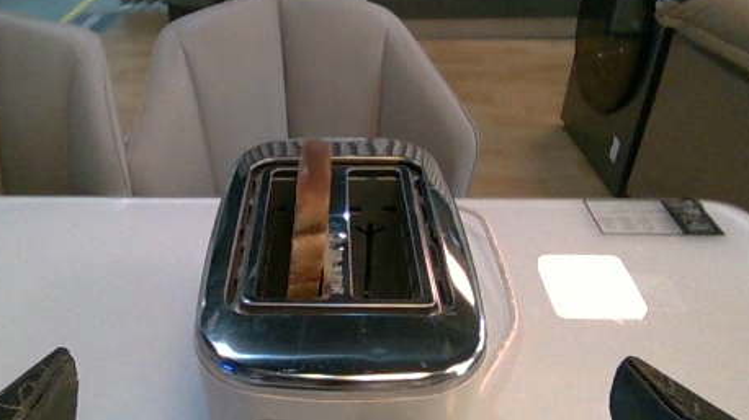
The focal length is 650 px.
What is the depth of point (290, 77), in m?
0.960
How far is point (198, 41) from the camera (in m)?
0.909
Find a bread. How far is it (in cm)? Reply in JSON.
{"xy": [316, 165], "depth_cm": 39.9}
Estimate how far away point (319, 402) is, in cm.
30.8
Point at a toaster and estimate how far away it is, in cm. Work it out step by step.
Pixel: (342, 391)
Opposite edges: (197, 351), (483, 351)
Apparent size = 483 - 197 = 286 px
Real size ≈ 14.0 cm
Depth = focal length · real size / apparent size = 650 · 14.0 / 286 = 31.8 cm
